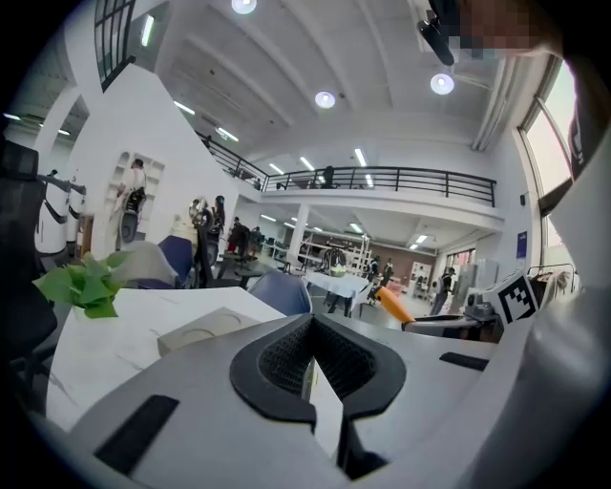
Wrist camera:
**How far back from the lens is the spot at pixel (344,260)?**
The spot at pixel (344,260) sits about 1.948 m away.

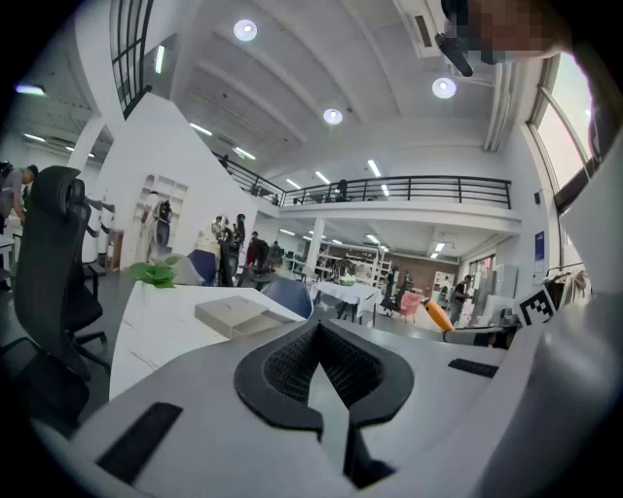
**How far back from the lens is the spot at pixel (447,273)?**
The spot at pixel (447,273) sits about 4.899 m away.

